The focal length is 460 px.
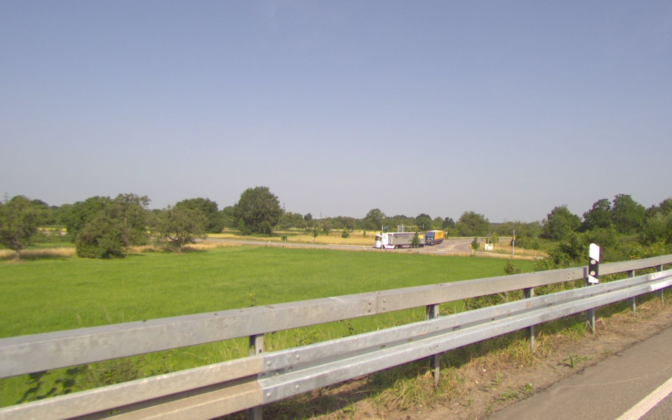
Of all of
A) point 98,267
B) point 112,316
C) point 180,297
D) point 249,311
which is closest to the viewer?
point 112,316

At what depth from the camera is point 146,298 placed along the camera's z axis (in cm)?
3762

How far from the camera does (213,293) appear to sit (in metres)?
42.0

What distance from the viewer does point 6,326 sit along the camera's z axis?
89.4 ft

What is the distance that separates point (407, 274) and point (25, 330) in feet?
148

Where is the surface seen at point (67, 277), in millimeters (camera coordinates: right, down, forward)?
(-28595, 6953, 48852)

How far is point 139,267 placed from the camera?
59.7 metres

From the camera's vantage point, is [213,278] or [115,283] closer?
[115,283]

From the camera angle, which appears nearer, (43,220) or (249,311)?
(249,311)

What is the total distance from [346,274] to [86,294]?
30306mm

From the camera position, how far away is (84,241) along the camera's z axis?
2971 inches

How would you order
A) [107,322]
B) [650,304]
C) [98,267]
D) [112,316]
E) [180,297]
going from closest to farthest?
[650,304]
[107,322]
[112,316]
[180,297]
[98,267]

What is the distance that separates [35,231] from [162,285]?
1298 inches

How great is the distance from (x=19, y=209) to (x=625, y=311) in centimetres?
7566

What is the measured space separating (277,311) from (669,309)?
28086mm

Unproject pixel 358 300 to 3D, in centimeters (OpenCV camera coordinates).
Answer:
(193, 755, 3936)

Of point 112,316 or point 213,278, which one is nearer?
point 112,316

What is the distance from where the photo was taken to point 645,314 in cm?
842

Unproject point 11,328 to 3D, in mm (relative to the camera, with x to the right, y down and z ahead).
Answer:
(-18603, 6523, 26254)

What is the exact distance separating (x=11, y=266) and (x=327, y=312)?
46.4 metres

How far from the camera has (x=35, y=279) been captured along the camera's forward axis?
47.0 metres

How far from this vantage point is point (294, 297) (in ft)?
132

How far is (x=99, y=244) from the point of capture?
7315cm
